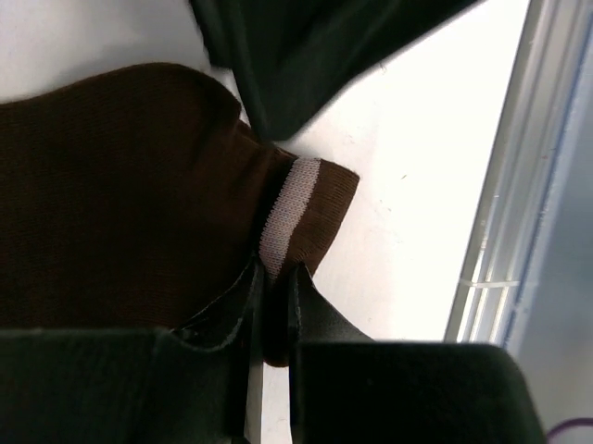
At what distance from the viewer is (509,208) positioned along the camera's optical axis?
26.0 centimetres

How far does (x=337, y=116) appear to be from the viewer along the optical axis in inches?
6.62

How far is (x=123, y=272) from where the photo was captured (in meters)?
0.125

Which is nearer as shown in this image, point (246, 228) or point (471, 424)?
point (471, 424)

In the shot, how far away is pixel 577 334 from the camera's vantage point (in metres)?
0.374

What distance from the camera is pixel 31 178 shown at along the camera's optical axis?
0.108 meters

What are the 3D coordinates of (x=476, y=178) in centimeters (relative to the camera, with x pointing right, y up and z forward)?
(11.9, 3.0, 23.5)

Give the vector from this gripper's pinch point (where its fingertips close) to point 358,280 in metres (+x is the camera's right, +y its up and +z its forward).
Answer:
(0.040, -0.013, 0.046)

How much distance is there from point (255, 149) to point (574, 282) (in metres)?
0.360

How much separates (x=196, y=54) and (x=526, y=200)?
256 millimetres

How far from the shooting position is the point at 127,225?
0.123 metres

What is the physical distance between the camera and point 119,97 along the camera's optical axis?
0.114m

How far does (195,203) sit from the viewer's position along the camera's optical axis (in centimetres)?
13.0

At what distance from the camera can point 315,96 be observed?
0.306 ft

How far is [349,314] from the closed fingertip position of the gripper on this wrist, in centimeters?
6.7

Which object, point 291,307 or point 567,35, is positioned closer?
point 291,307

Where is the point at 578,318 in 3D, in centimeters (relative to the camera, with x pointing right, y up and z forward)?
(29.0, -9.7, 36.7)

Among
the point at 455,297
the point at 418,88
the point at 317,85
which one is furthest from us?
the point at 455,297

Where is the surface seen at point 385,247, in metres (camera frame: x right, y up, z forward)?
(0.051, -0.013, 0.202)

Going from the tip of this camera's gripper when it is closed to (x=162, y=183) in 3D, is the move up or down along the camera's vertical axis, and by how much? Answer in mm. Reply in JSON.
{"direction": "up", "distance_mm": 32}

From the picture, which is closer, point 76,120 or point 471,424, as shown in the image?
point 471,424

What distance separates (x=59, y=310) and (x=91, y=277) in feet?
0.046

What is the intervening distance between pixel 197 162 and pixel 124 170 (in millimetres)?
24

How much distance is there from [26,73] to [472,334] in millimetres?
292

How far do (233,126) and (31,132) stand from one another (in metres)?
0.061

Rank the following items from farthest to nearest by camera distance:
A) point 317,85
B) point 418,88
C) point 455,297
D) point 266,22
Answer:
point 455,297, point 418,88, point 317,85, point 266,22

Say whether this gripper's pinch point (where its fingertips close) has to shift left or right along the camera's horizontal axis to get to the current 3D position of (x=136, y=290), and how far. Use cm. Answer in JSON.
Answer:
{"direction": "left", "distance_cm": 5.0}
